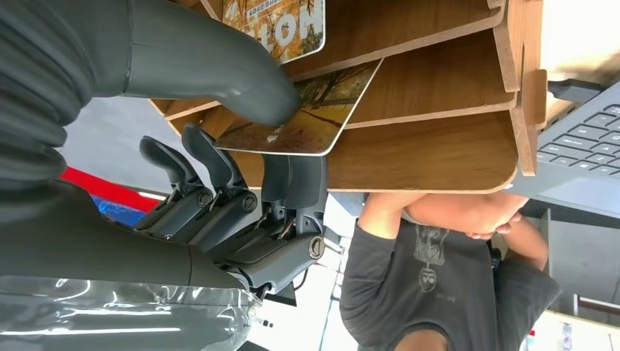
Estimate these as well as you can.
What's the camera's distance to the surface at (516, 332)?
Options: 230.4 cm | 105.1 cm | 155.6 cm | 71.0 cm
71.0 cm
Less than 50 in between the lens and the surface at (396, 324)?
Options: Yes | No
Yes
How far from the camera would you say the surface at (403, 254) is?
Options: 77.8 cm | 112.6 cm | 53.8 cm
77.8 cm
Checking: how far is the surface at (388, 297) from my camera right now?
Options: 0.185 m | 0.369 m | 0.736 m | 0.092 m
0.736 m
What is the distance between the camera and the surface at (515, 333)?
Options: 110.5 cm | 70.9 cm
70.9 cm
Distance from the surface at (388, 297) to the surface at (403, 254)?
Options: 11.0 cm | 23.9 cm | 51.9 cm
11.0 cm
